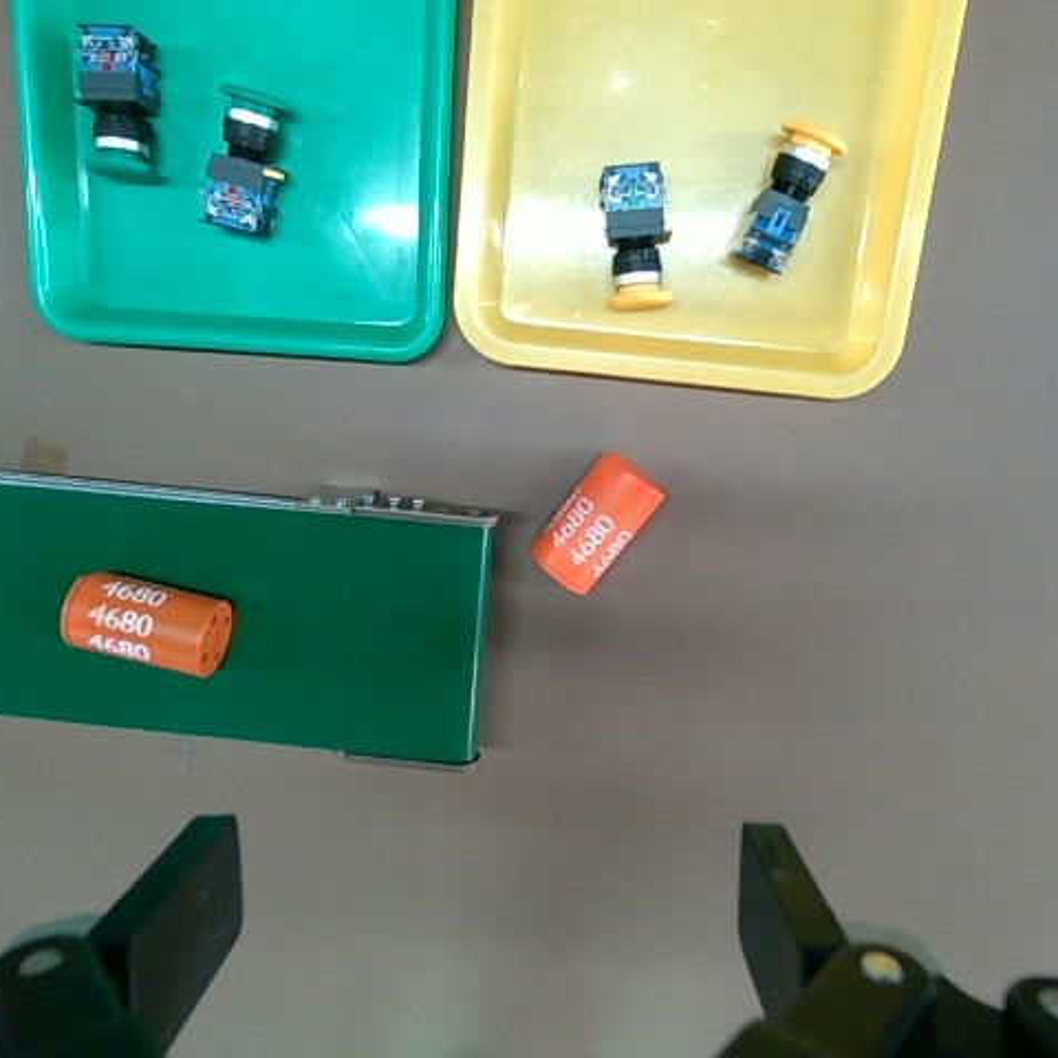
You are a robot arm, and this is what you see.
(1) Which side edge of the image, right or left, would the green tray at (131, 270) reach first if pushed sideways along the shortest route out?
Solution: left
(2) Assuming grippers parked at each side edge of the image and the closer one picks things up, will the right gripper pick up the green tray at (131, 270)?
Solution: no
